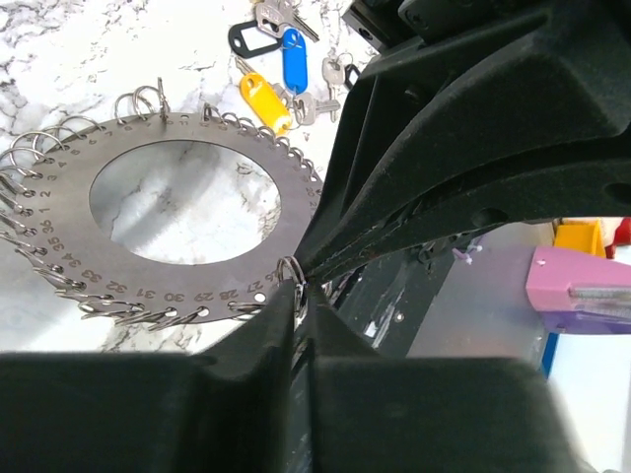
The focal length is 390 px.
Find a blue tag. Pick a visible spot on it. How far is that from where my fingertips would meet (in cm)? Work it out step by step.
Where the fingertips would meet: pixel (301, 289), depth ≈ 14.9 cm
Blue tag: pixel (294, 49), depth ≈ 29.5 cm
Ahead = object depth − fingertip depth = 29.5 − 14.9 = 14.6 cm
Right of the fingertips ≈ -1.2 cm
Down from the fingertips ≈ -16.6 cm
Straight-line distance = √(ahead² + right² + down²) = √(14.6² + (-1.2)² + (-16.6)²) = 22.1 cm
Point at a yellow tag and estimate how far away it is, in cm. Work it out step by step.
Position in the image: (257, 93)
Opposite edges: (244, 75), (287, 129)
Size in pixels = √((287 − 244)² + (129 − 75)²) = 69 px
Real size ≈ 4.8 cm
Distance from the camera = focal length × real size ÷ size in pixels = 390 × 4.8 ÷ 69 = 27.1 cm
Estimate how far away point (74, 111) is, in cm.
19.4
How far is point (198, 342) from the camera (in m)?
0.247
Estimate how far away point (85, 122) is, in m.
0.198
